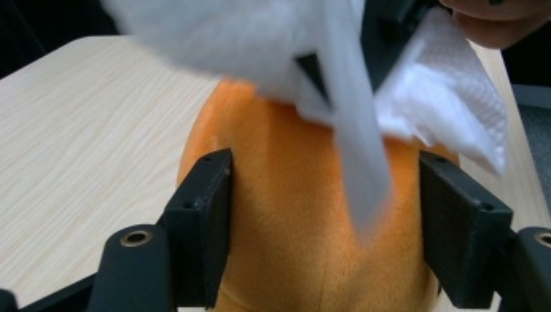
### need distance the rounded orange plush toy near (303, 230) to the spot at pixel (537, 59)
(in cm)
about 134.8cm

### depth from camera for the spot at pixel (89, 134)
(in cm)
about 32.6cm

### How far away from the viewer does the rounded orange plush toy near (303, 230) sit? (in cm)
about 8.1cm

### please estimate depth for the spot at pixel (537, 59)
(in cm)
about 107.7cm

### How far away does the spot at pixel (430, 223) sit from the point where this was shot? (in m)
about 0.085m

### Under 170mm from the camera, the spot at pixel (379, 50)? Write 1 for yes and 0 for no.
1

